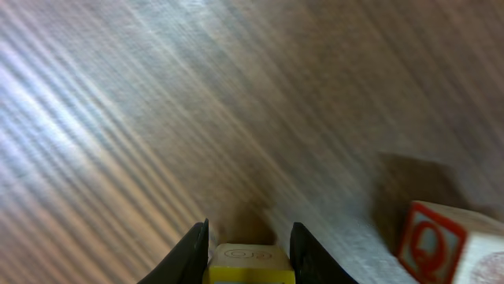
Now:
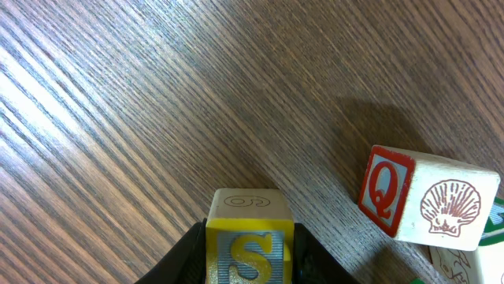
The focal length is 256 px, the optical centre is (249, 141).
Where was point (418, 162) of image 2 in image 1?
[472, 233]
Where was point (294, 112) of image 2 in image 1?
[337, 166]
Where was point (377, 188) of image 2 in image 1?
[419, 247]
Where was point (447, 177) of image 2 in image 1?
[500, 249]
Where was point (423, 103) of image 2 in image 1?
[465, 161]
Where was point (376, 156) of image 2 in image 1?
[417, 213]
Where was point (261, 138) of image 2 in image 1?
[303, 190]
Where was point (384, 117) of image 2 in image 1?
[426, 174]
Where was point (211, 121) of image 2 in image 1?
[256, 173]
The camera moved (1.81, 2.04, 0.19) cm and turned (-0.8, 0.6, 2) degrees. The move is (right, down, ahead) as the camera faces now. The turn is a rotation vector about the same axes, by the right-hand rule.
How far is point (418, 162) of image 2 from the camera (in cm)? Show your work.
In image 1: (472, 233)
Lens distortion: small
With the camera's turn undone = (472, 233) rotated by (0.8, -0.6, -2) degrees = (469, 221)
Shift in y = 221 - 162 = 59 px
Pixels from centre = 221 - 141 = 80 px
Depth = (focal length × move down - pixels from centre × move ahead) / shift = (256 × 2.04 - 80 × 0.19) / 59 = (522.24 - 15.2) / 59 = 507.04 / 59 = 8.6 cm
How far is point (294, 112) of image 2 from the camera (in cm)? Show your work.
In image 1: (337, 166)
Lens distortion: small
With the camera's turn undone = (337, 166) rotated by (0.8, -0.6, -2) degrees = (335, 159)
Shift in y = 159 - 112 = 47 px
Pixels from centre = 159 - 141 = 18 px
Depth = (focal length × move down - pixels from centre × move ahead) / shift = (256 × 2.04 - 18 × 0.19) / 47 = (522.24 - 3.42) / 47 = 518.82 / 47 = 11.0 cm
